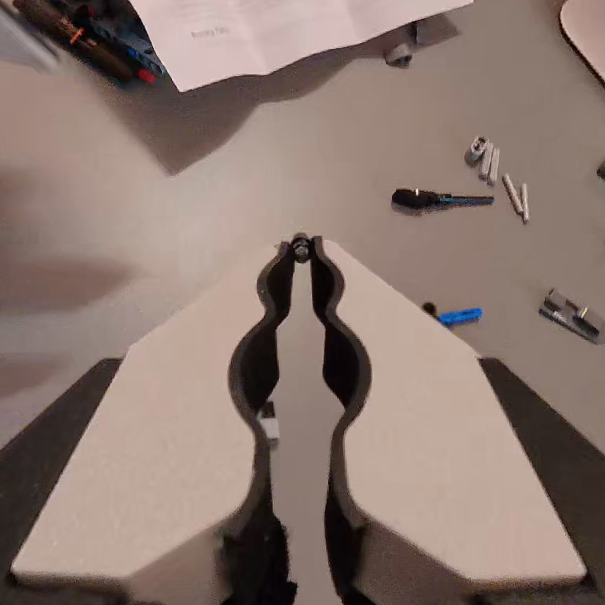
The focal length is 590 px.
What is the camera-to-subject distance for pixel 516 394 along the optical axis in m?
0.088

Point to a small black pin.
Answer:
(299, 247)

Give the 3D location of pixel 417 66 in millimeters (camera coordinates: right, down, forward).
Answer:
(69, -140, 350)

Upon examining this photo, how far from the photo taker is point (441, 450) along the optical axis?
7.9 cm

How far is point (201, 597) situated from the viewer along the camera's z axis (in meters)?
0.071

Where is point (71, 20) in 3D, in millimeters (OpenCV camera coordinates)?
(-114, -140, 292)

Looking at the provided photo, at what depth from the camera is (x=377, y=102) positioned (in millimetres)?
332

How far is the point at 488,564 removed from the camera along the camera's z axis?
6.5cm

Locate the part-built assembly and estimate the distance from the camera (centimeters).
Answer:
(86, 28), 30.0 centimeters

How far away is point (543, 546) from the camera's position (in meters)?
0.067

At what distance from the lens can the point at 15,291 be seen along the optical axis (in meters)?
0.248

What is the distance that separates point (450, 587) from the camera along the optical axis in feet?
0.210
